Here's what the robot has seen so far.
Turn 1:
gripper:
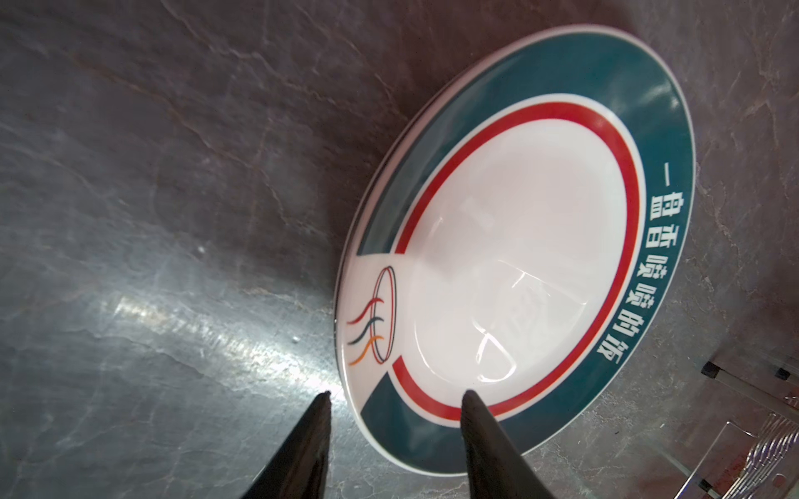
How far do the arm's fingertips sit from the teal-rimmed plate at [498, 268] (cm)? approximately 7.9 centimeters
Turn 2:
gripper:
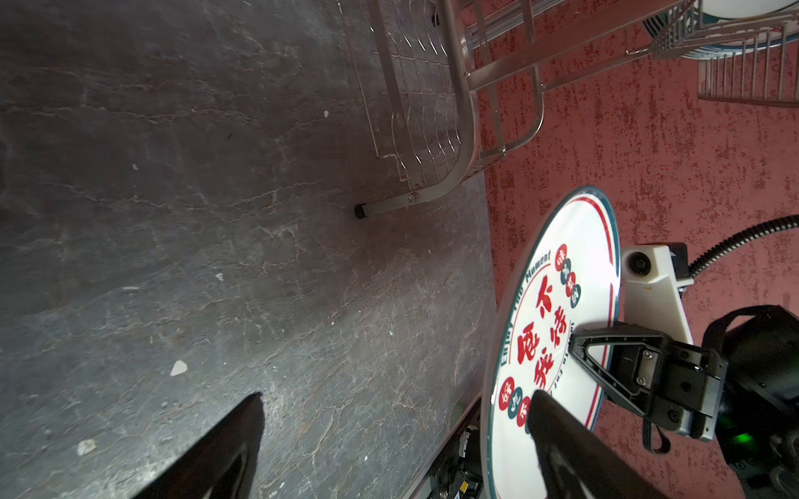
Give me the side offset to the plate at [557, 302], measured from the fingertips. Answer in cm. 11.1 centimeters to the right
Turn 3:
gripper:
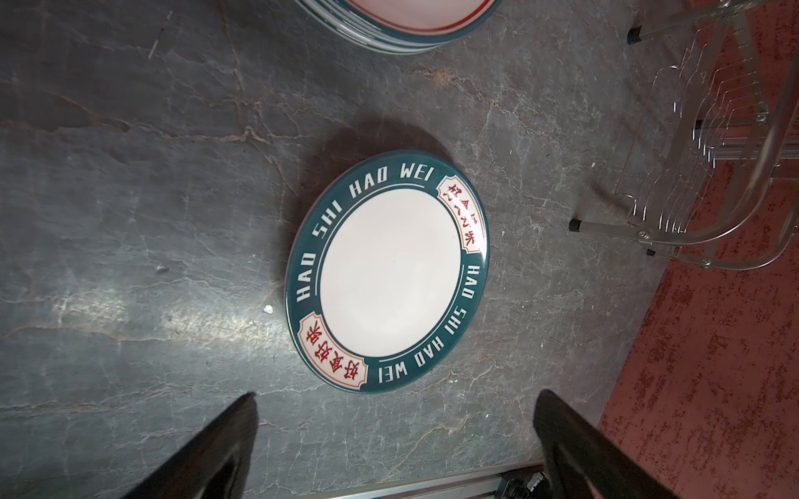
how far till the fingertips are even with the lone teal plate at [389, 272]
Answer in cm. approximately 13.9 centimeters
